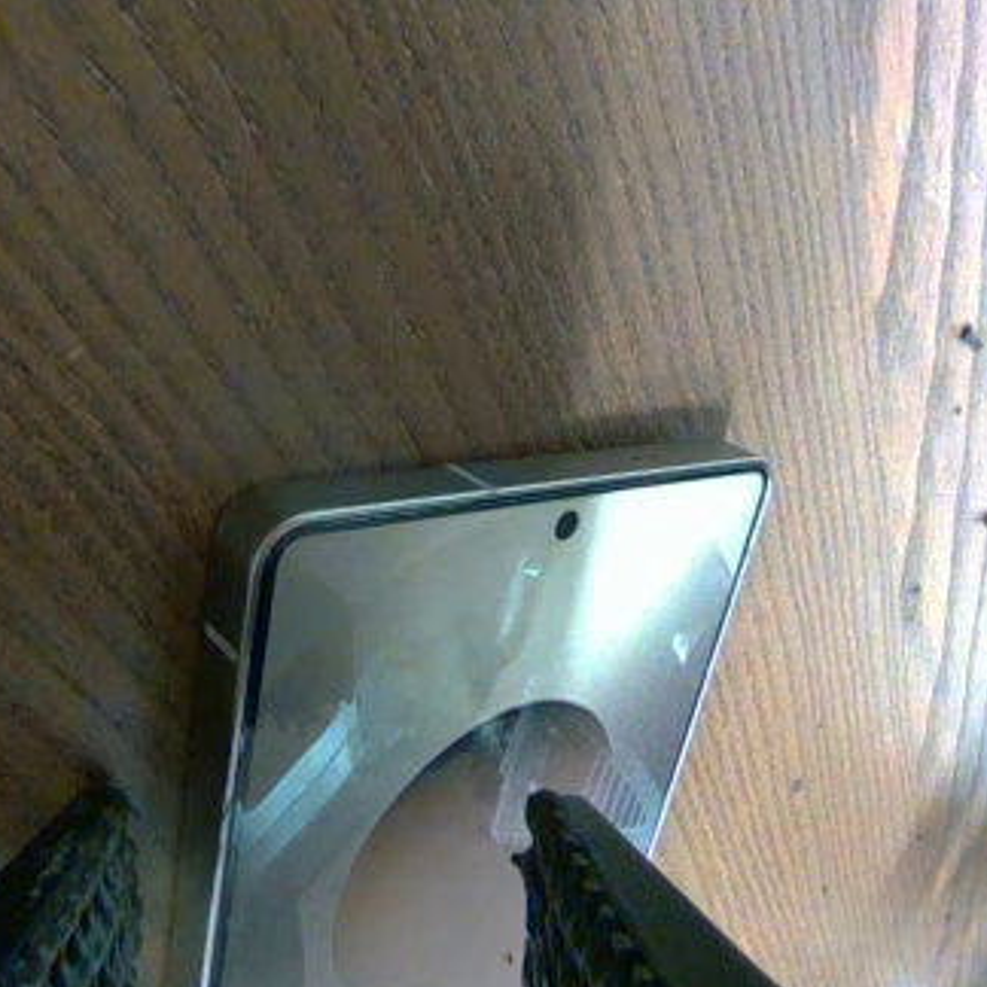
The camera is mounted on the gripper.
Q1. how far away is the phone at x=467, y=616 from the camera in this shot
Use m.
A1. 0.105

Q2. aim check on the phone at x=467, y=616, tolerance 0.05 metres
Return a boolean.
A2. True

